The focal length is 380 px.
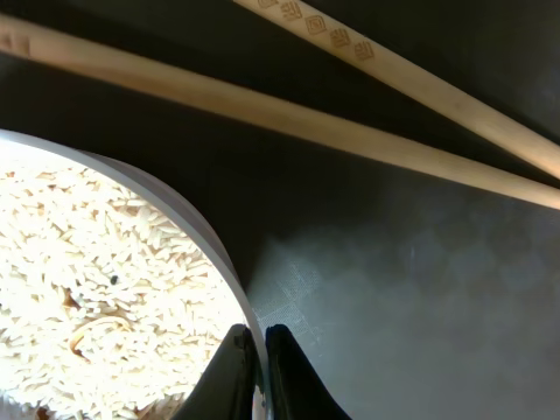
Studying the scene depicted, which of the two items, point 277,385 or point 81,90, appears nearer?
point 277,385

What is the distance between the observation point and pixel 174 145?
0.11m

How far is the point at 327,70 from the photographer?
0.11 meters

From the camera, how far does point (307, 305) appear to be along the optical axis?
12.7cm

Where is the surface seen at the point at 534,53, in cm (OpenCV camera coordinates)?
(7.0, -4.3, 10.8)

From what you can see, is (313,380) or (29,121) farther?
(29,121)

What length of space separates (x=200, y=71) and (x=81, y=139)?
0.04m

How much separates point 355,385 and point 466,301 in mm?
48

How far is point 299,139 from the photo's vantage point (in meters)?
0.11

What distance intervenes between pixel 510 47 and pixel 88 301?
0.477 ft

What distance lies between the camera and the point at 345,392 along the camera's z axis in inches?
5.42

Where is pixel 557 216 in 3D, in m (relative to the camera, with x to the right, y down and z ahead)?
(0.086, 0.002, 0.122)

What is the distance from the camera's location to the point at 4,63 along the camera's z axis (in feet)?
0.33

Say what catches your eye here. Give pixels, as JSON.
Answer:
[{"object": "white bowl", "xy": [217, 252]}]

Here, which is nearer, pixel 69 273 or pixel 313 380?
pixel 313 380

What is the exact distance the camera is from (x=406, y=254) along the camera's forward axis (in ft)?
0.40

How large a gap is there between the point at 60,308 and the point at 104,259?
0.078 feet

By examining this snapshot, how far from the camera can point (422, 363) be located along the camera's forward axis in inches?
5.33
